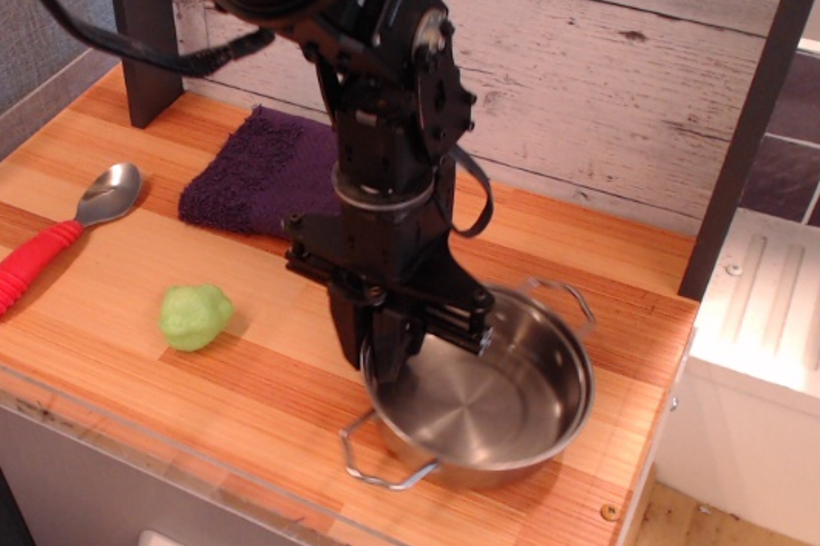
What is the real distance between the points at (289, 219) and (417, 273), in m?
0.07
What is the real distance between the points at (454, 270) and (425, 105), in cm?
9.2
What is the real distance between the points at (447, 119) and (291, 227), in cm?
10.0
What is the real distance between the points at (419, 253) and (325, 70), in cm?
9.5
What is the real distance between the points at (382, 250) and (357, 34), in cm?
12.1
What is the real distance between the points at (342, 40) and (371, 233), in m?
0.12
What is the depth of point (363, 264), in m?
0.40
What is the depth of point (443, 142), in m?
0.35
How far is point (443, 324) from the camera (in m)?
0.40
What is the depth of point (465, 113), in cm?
36.3
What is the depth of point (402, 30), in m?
0.29
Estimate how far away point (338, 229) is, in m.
0.42
